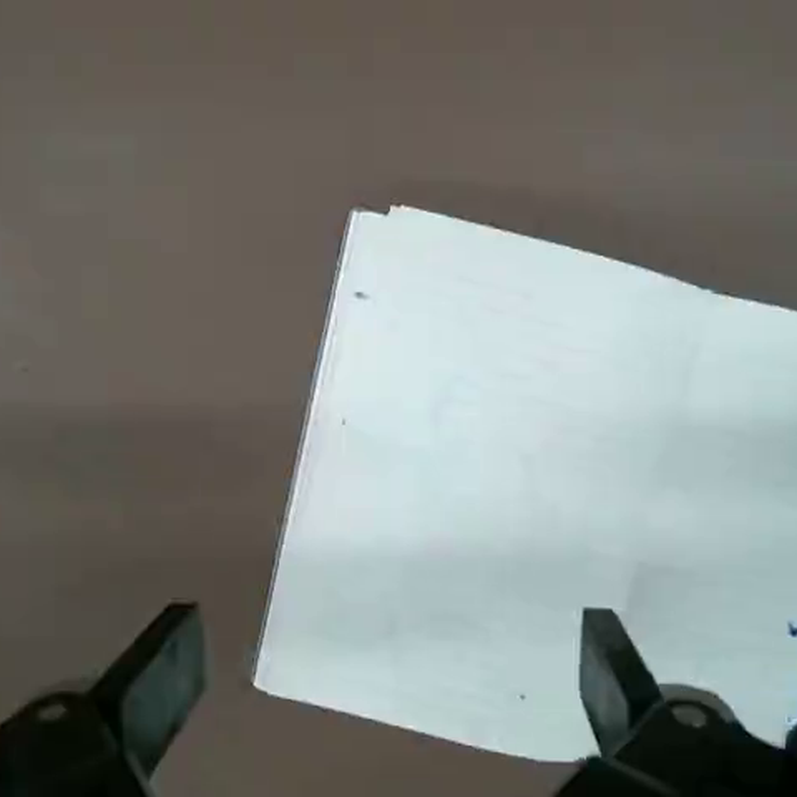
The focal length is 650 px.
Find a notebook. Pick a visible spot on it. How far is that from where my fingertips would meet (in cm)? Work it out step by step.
Where the fingertips would meet: pixel (395, 616), depth ≈ 15.6 cm
Notebook: pixel (553, 430), depth ≈ 27.1 cm
Forward = object depth − fingertip depth = 27.1 − 15.6 = 11.5 cm
Right of the fingertips ≈ 6.0 cm
Down from the fingertips ≈ -4.1 cm
Distance = √(forward² + right² + down²) = √(11.5² + 6.0² + (-4.1)²) = 13.6 cm
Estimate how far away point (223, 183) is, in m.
0.264
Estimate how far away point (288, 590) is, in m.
0.277
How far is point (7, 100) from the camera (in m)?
0.261
